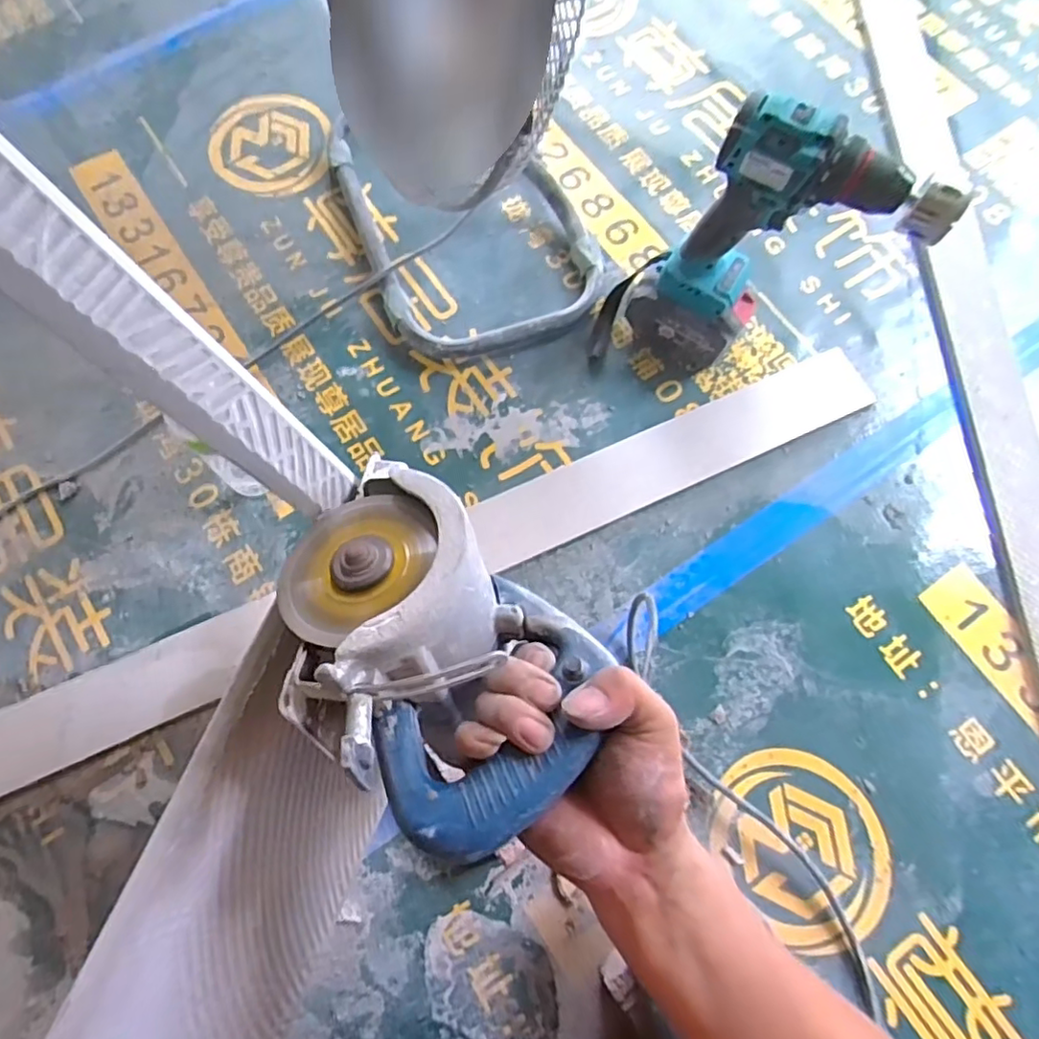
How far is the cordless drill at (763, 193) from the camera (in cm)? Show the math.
Endpoints: (845, 116), (689, 372)
Real span: about 27.9 cm
Apparent span = sqrt((845 - 689)^2 + (372 - 116)^2) = 300 px
Focal length: about 620 px
Distance from the camera = focal length * real span / apparent span = 620 * 27.9 / 300 = 57.7 cm
